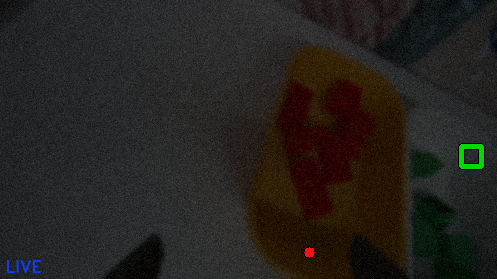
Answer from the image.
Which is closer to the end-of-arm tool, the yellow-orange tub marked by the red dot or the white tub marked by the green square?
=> yellow-orange tub
